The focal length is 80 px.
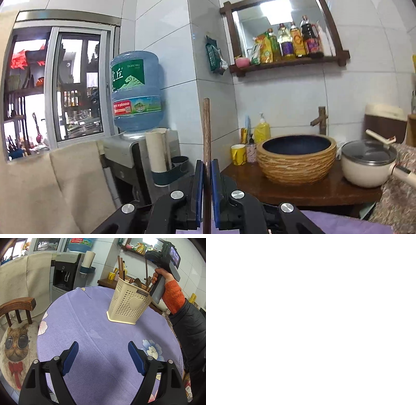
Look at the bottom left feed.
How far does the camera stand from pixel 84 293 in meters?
0.402

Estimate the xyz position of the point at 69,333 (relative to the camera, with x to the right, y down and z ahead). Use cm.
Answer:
(-9.2, 3.4, 20.6)

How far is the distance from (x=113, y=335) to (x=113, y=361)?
0.091m

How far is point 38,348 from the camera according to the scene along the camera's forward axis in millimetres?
137

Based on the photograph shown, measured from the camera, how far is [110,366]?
6.67 inches

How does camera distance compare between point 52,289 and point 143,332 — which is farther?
point 52,289

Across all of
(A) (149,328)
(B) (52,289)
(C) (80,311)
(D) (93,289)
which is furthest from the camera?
(B) (52,289)

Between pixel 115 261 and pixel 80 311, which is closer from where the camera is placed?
pixel 80 311

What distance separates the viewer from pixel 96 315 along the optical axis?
298 millimetres

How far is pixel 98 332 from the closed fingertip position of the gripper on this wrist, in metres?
0.112

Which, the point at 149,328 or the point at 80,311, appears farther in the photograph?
the point at 149,328

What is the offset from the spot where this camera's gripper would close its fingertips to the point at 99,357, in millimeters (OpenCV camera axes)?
(-9, 55, 51)

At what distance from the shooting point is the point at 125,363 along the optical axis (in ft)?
0.607

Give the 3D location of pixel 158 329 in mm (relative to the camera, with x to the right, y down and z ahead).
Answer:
(316, 51, 365)

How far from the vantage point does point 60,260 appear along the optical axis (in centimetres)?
52.6

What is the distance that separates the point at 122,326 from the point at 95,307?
13.7 centimetres

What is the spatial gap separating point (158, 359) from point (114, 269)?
3.975ft

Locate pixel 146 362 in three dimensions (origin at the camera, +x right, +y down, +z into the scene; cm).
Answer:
(4.6, 4.5, 6.7)

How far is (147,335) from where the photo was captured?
30.3 cm

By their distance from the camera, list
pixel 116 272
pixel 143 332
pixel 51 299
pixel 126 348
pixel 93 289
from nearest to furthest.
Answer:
1. pixel 126 348
2. pixel 143 332
3. pixel 93 289
4. pixel 51 299
5. pixel 116 272

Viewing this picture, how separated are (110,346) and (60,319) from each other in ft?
0.571

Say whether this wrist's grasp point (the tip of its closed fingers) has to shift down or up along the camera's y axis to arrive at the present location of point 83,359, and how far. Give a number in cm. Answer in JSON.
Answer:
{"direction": "down", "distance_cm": 5.5}

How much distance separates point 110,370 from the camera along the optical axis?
0.527 feet

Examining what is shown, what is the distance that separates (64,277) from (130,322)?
76.2 cm

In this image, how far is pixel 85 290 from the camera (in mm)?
439

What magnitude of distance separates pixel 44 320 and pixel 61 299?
142mm

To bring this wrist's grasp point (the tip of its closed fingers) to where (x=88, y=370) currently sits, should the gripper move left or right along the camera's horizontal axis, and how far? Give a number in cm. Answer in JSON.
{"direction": "left", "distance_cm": 3.2}
